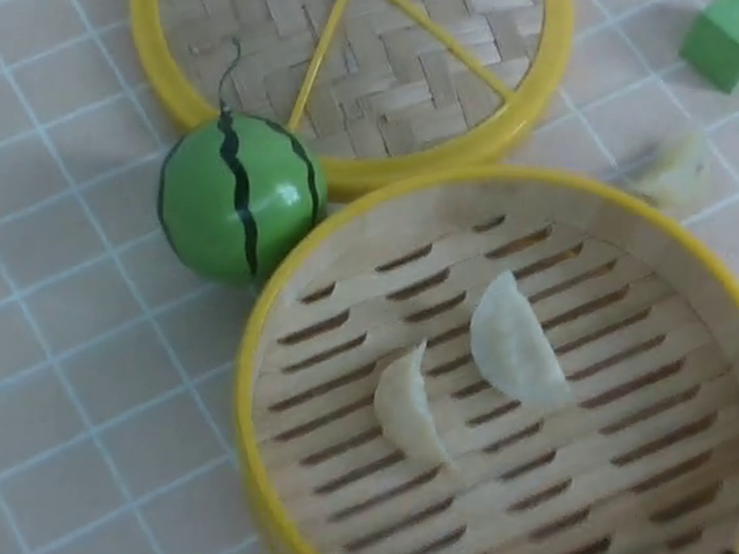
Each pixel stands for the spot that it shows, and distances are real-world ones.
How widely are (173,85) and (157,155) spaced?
36mm

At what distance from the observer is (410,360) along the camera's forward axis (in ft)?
1.650

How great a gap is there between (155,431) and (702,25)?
1.139ft

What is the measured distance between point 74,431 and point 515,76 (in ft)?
0.916

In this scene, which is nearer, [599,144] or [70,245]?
[70,245]

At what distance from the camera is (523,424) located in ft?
1.646

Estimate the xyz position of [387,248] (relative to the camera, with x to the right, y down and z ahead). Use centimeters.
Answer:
(0.8, -1.3, 53.5)

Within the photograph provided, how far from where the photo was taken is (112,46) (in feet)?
2.062

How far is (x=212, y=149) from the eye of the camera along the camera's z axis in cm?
50.6

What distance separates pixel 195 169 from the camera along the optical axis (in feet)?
1.649

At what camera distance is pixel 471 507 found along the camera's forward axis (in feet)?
1.573

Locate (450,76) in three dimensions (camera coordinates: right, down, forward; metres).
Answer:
(0.040, -0.100, 0.603)

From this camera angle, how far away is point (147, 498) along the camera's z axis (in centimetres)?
51.4

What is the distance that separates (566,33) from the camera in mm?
623

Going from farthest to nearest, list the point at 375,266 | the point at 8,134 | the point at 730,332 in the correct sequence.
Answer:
the point at 8,134, the point at 375,266, the point at 730,332

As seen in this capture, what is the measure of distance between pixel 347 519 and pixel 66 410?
0.143m

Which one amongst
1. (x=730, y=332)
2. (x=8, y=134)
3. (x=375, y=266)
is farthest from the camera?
(x=8, y=134)

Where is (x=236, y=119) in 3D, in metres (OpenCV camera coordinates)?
(-0.058, -0.069, 0.522)

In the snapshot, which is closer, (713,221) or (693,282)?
(693,282)

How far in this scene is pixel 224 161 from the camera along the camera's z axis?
1.651 feet

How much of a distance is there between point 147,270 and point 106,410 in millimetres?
74

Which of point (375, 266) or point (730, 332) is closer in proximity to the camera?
point (730, 332)

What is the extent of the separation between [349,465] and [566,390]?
0.098 meters
